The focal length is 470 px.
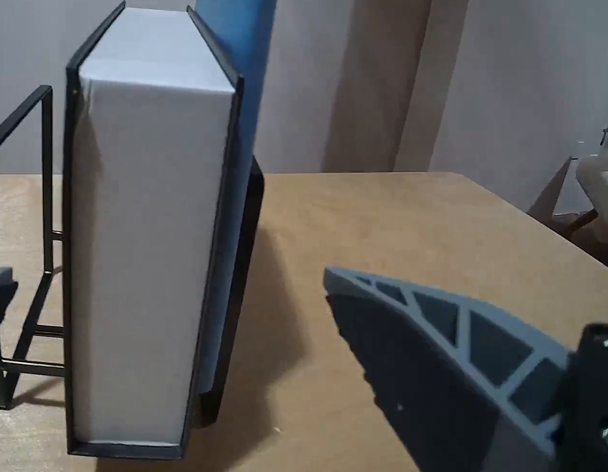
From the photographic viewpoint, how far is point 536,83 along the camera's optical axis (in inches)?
73.16

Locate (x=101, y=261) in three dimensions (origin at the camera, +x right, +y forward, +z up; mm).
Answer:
(-59, 134, -9)

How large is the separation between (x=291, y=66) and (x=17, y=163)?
38.45 inches

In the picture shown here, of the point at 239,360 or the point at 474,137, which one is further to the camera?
the point at 474,137

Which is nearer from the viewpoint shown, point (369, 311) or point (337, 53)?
point (369, 311)

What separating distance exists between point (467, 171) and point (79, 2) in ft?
4.966

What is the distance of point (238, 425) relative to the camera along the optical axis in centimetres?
25.1

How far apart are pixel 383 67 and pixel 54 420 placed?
1738 mm

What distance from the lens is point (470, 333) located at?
89 millimetres

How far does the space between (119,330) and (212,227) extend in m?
0.049

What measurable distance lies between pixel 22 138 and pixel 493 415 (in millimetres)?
1504

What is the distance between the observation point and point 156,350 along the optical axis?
0.157 m

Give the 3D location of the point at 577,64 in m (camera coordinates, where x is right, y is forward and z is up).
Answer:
(1.145, 1.933, 0.663)

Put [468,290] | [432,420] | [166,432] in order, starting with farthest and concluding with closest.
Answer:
[468,290] → [166,432] → [432,420]

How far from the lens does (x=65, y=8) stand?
1.009 m

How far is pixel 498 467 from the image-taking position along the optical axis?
3.04 inches

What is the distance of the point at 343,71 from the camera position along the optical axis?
5.506 ft

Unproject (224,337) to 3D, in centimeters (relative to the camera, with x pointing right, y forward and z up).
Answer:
(-3.3, 21.3, -4.6)

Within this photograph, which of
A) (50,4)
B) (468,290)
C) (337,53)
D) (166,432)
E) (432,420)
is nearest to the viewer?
(432,420)

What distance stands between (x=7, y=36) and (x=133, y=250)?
136.1 cm

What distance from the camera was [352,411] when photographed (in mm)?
279

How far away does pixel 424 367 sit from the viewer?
0.289 ft
